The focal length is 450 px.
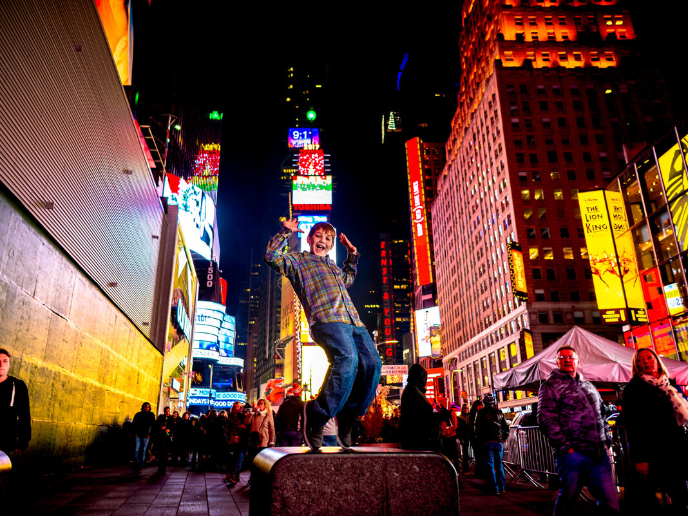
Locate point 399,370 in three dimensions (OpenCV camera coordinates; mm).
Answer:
(2768, 5685, 22790)

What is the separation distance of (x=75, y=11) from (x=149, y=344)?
14.6m

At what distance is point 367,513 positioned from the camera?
2395mm

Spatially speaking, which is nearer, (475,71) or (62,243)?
(62,243)

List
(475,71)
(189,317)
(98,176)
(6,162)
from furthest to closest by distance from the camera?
1. (475,71)
2. (189,317)
3. (98,176)
4. (6,162)

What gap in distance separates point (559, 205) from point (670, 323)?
114ft

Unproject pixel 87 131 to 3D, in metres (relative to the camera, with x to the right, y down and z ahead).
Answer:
(-6.23, -3.07, 10.85)

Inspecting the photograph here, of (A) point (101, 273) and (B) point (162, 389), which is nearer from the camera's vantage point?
(A) point (101, 273)

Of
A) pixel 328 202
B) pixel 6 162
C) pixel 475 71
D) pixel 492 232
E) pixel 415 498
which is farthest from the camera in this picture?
pixel 475 71

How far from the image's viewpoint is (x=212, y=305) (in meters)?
61.4

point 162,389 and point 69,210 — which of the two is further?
point 162,389

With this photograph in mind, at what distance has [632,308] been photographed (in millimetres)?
26967

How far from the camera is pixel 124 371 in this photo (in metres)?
15.7

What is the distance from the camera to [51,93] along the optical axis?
8.67 m

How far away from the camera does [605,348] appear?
9598mm

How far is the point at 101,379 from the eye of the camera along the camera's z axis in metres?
12.7

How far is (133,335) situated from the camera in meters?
17.0

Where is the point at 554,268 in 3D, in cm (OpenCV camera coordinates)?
(2570, 134, 5565)

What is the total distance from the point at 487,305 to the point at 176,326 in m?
48.5

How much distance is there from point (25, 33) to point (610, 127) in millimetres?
68567

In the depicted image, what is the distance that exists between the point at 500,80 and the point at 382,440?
59877 millimetres

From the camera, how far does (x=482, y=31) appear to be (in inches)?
3020

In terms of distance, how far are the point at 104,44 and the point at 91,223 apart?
16.1 feet
